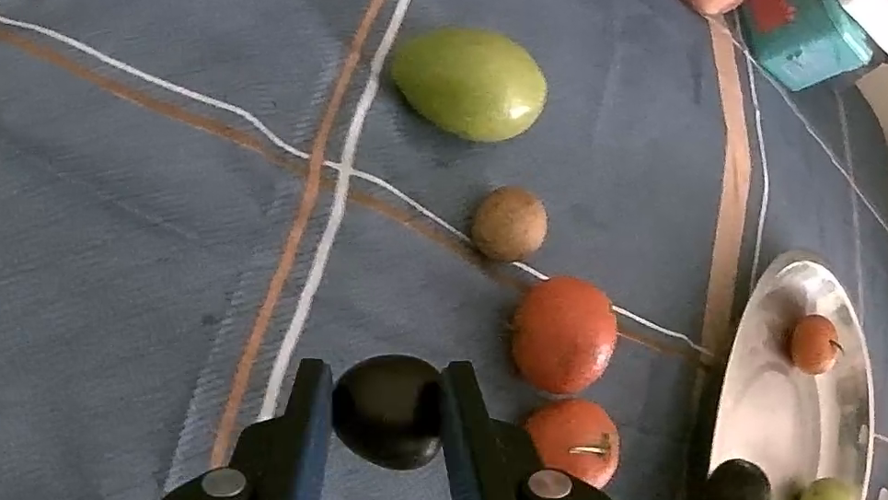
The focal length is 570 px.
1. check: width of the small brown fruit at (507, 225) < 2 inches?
yes
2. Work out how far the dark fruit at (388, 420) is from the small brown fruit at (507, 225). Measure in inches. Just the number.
3.5
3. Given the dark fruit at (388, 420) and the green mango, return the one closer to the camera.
dark fruit
